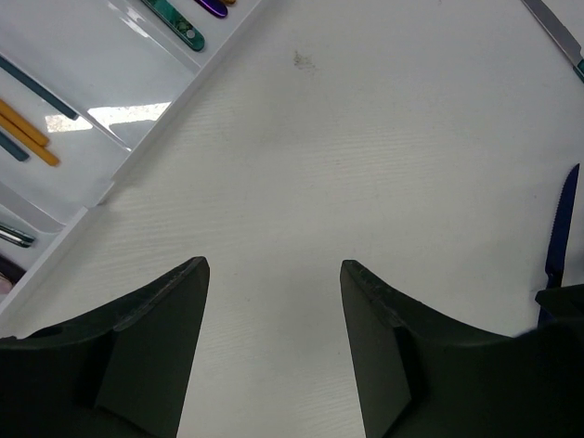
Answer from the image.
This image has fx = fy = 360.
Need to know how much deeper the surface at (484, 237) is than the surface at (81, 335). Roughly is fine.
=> approx. 29 cm
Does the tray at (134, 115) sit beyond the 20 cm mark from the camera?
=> yes
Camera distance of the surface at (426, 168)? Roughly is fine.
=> approx. 34 cm
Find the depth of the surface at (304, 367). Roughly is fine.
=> approx. 33 cm
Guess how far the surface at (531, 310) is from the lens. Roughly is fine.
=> approx. 38 cm
